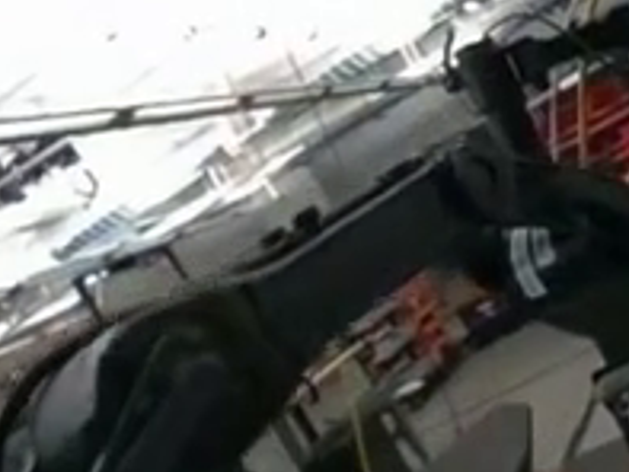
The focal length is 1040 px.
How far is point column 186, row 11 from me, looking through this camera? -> Around 4.773 metres
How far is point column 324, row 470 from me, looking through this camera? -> Around 4.288 metres
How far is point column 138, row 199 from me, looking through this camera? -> Around 5.083 metres
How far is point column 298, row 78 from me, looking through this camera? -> Around 4.968 metres
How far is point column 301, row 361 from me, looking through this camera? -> Around 0.373 metres
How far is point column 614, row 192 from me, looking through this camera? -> Around 0.483 metres
